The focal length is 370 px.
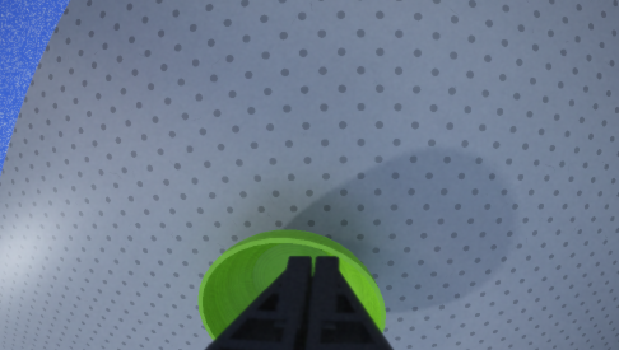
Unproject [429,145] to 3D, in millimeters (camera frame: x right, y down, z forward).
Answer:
(74, -19, 218)

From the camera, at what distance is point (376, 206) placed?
0.771ft

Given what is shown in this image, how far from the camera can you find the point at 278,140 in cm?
22.5

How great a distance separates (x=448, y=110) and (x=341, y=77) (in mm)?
67

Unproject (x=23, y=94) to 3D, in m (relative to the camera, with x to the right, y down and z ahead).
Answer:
(-0.974, -0.305, 0.972)

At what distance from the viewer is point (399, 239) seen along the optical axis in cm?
24.2

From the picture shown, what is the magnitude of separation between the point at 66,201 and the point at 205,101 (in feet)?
0.495

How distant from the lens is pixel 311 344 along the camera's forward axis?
0.075 metres

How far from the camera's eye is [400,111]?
0.698ft

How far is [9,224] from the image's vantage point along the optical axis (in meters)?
0.269

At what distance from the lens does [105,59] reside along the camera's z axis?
21.4 centimetres

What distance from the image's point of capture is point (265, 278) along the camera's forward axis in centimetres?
25.6

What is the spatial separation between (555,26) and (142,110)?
0.271 m

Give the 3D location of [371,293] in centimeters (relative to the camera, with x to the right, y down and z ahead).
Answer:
(3.9, 7.5, 22.3)

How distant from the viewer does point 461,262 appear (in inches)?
9.62

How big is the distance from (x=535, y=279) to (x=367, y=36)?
22.4cm
